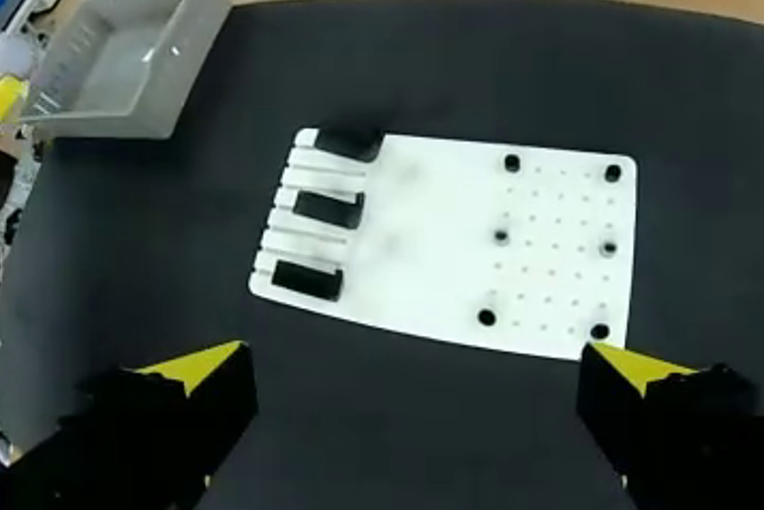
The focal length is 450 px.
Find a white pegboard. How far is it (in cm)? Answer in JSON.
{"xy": [465, 243], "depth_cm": 33.4}
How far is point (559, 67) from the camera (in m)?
0.387
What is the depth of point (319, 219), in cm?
34.7
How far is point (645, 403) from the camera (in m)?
0.069
